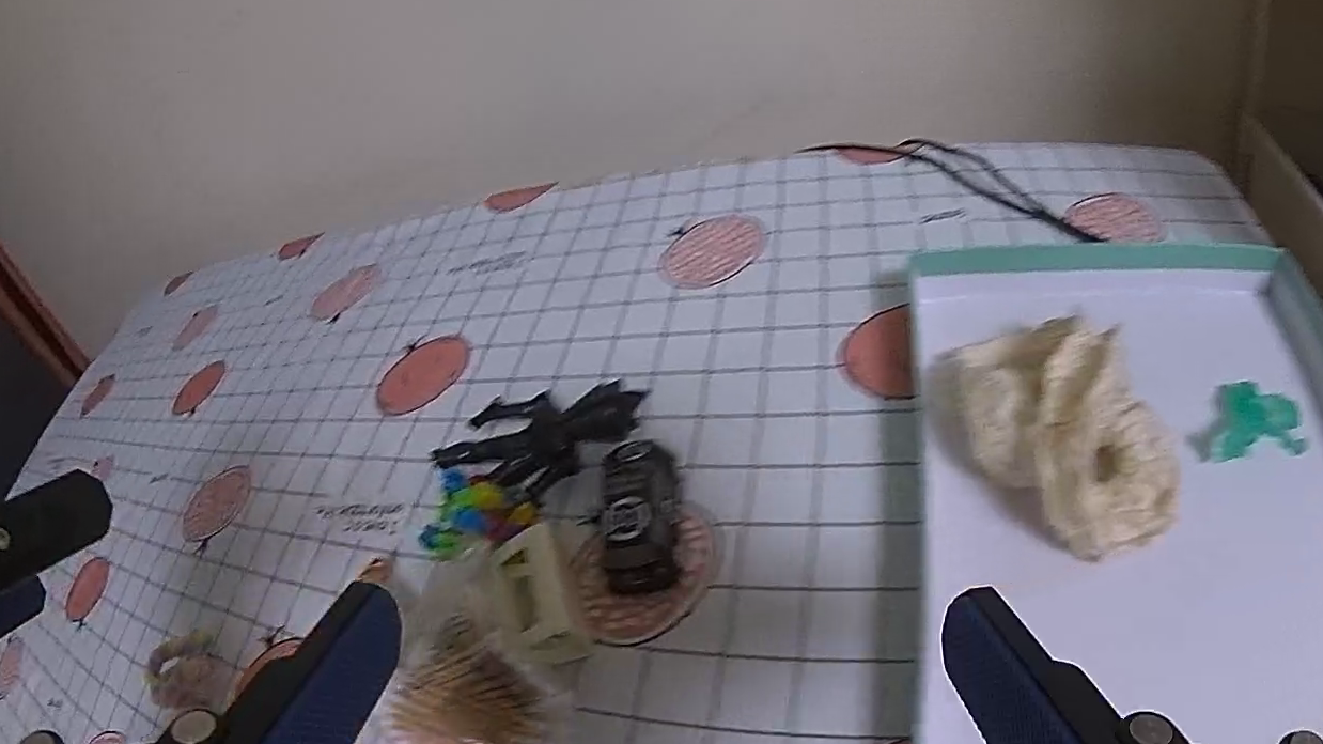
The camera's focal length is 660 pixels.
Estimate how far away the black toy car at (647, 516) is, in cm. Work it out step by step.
Physical size ≈ 3.0 cm
Edges: (601, 517), (676, 516)
Apparent size = √((676 - 601)² + (517 - 516)²) = 75 px
Distance from the camera = focal length × physical size / apparent size = 660 × 3.0 / 75 = 26.4 cm
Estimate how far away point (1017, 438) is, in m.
0.22
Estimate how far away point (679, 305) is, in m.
0.38
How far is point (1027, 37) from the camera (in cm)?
39.5
